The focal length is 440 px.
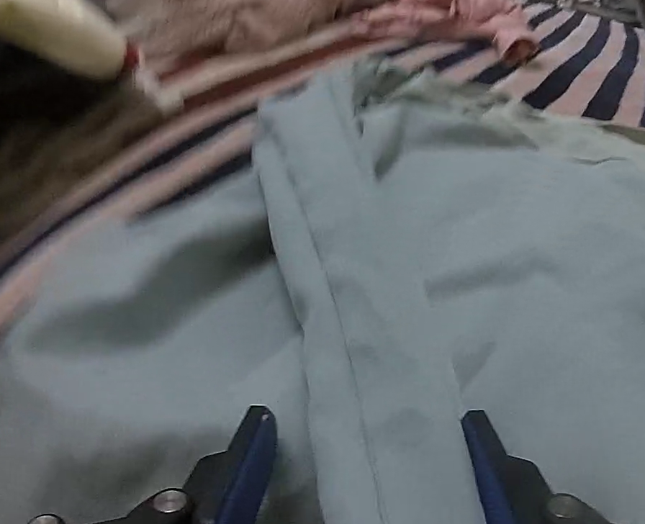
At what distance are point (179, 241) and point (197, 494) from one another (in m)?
0.140

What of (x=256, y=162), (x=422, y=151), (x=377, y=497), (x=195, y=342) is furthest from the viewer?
(x=422, y=151)

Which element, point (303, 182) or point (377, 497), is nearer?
point (377, 497)

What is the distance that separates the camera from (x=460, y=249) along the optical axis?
20.0 centimetres

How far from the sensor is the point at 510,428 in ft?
0.435

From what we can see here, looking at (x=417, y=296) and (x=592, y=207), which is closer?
(x=417, y=296)

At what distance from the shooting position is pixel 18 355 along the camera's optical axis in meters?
0.155

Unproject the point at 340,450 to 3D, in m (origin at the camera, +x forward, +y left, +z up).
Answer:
(0.112, -0.004, -0.051)

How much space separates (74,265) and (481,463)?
20.1 centimetres

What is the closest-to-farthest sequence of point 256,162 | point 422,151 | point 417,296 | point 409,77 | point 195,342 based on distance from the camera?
1. point 417,296
2. point 195,342
3. point 256,162
4. point 422,151
5. point 409,77

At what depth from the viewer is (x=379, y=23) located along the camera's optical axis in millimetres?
618

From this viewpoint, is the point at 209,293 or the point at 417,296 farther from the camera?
the point at 209,293

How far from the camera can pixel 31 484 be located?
0.407 feet

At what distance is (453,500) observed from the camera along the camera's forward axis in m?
0.093

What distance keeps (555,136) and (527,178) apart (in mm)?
89

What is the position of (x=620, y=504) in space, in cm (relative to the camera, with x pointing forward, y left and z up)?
(9.9, -9.2, -7.3)

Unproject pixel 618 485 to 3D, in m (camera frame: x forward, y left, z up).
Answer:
(0.105, -0.094, -0.070)

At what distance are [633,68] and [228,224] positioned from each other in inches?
26.92

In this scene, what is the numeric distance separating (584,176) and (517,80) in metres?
0.262

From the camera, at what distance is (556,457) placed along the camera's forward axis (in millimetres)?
120

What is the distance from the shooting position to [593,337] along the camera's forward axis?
151 mm

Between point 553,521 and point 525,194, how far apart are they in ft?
0.705

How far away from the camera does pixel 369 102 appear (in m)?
0.333
